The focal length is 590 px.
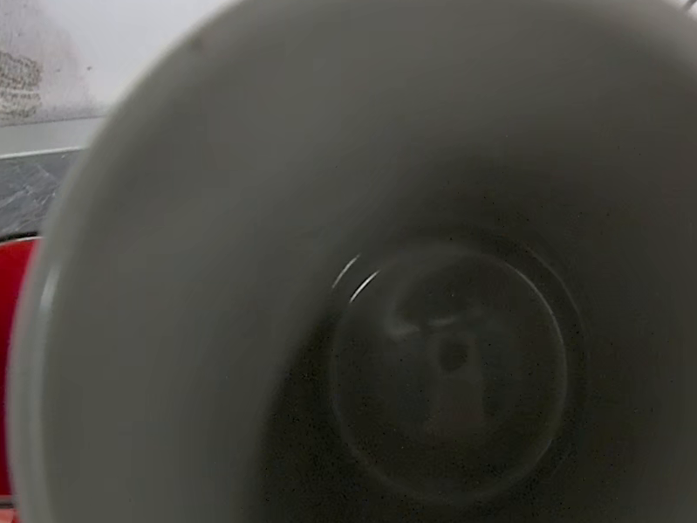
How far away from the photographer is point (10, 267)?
21.6 cm

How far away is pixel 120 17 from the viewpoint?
353 millimetres

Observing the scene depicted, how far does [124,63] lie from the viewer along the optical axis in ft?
1.222

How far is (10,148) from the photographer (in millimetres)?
358

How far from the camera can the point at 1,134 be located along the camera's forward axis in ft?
1.206
